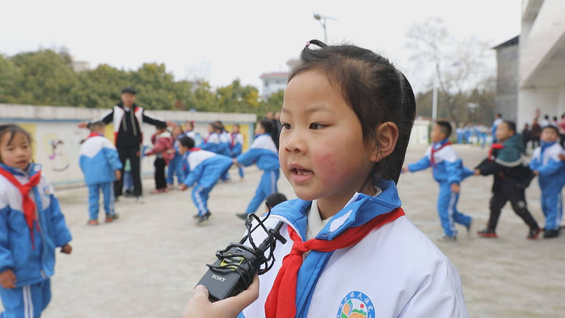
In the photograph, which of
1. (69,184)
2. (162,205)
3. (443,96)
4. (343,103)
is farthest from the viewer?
(443,96)

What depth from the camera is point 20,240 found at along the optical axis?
2621 millimetres

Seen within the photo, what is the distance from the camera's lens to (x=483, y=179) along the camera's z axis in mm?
11016

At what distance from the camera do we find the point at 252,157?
6.39 m

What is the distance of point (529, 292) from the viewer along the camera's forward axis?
3.62 meters

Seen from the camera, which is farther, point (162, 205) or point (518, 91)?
point (518, 91)

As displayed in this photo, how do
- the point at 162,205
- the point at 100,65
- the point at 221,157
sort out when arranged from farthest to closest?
the point at 100,65, the point at 162,205, the point at 221,157

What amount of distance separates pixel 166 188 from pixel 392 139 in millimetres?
8879

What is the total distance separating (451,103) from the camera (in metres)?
38.2

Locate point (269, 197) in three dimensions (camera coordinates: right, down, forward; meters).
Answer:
(-0.11, 0.32, 3.66)

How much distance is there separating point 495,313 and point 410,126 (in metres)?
2.72

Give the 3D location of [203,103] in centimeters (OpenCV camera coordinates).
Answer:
(-463, -323, 2575)

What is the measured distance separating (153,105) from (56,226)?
2094 cm

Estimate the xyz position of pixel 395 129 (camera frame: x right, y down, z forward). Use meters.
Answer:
(0.26, -0.07, 1.02)

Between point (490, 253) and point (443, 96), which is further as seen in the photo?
point (443, 96)

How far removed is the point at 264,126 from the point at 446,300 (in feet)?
18.5

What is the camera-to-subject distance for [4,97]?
72.3 feet

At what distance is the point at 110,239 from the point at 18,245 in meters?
2.90

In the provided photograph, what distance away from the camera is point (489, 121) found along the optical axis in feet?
130

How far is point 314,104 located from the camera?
3.14 ft

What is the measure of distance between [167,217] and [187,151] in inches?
42.8

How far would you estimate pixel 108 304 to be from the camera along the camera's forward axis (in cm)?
344

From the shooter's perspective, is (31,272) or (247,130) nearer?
(31,272)
